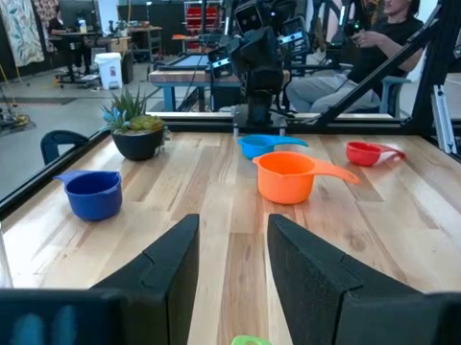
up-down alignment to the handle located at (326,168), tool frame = Down by 3 in
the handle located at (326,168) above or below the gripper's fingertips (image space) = Above
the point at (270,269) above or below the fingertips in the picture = Below
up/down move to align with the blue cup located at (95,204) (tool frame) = Down by 5 in
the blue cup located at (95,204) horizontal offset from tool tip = Left by 6 in
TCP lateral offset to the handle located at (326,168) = Right by 6 in
